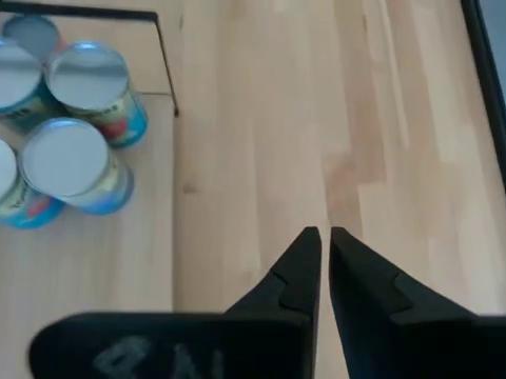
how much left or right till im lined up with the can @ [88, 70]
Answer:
Left by 19.0 cm.
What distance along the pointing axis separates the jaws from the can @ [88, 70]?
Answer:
22.7 cm.
